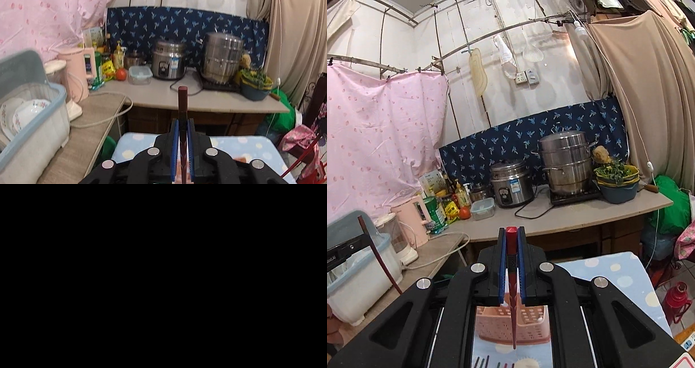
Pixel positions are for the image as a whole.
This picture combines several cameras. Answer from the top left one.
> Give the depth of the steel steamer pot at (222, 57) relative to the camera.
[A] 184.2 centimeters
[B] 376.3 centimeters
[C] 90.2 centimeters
C
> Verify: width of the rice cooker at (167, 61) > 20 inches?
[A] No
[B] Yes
A
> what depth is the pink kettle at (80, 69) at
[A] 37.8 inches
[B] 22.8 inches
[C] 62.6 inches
B
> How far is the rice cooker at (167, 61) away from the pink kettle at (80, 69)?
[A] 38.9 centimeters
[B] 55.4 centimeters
B
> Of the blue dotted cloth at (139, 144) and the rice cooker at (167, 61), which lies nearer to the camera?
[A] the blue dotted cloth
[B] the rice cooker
A
